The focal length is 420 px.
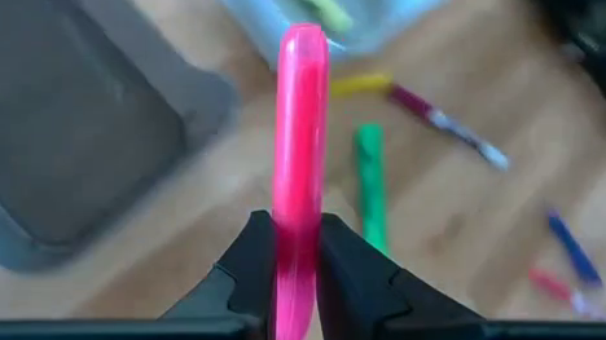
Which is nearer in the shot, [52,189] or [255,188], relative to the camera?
[52,189]

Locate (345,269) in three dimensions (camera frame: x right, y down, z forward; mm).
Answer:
(7, 18, 78)

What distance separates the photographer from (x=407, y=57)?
0.387m

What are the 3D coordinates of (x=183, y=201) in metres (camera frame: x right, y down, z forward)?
(-0.082, 0.021, 0.280)

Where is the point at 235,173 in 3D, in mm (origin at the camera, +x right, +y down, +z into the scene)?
(-50, 3, 299)

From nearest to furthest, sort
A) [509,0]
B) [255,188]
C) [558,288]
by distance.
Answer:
[255,188] → [558,288] → [509,0]

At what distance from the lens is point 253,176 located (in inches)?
11.99

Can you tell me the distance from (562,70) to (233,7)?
0.374 m

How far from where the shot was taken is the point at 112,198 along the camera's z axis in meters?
0.259

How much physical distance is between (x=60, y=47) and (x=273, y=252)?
9.94 inches

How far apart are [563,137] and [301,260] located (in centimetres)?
45.5

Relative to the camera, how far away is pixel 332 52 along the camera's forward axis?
258 mm

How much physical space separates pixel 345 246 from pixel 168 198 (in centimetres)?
21.3

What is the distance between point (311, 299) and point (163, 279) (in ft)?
0.631

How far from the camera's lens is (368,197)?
332 mm

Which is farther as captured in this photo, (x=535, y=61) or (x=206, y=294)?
(x=535, y=61)

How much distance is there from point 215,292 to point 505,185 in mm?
402

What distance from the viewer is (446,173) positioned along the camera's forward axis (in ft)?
1.257

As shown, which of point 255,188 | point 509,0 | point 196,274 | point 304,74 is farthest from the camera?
point 509,0

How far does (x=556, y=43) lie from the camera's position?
0.483 m

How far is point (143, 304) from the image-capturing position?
258 millimetres

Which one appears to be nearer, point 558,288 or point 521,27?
point 558,288

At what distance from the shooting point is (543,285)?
41.0 cm
